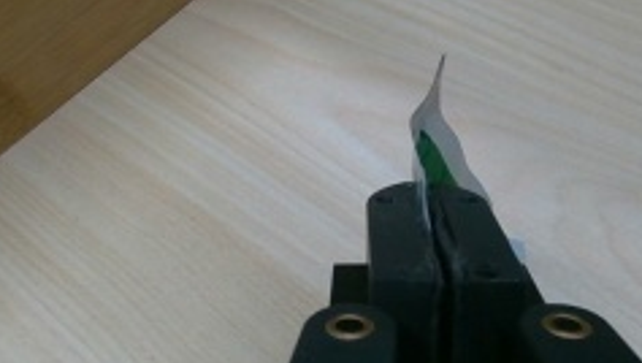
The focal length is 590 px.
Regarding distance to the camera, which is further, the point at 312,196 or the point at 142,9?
the point at 142,9

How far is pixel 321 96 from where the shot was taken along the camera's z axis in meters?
0.203

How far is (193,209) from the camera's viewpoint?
18.4cm

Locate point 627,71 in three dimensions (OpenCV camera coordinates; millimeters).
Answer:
(103, -37, 191)

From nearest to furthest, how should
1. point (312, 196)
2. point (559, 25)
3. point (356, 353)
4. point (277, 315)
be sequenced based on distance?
point (356, 353) < point (277, 315) < point (312, 196) < point (559, 25)

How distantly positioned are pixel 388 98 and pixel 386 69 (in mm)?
14

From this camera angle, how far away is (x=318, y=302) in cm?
16.1

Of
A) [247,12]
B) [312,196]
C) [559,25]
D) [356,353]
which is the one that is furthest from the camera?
[247,12]

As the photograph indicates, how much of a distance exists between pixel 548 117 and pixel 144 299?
0.441 ft

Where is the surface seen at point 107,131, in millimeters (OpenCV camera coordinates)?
(-72, -17, 207)

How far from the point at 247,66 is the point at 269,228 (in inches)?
2.72

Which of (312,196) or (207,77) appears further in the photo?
(207,77)

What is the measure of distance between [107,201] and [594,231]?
0.147 m

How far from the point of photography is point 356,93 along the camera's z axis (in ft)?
0.661

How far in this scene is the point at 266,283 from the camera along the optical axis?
6.55 inches

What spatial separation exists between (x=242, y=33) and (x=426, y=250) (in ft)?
0.532

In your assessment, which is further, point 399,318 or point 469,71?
point 469,71

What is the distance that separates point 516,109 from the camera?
0.617ft

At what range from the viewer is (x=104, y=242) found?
0.182 metres

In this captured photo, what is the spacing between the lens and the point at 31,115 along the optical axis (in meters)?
0.209

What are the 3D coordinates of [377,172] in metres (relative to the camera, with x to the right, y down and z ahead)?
(0.018, -0.003, 0.182)

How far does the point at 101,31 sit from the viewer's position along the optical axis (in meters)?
0.215
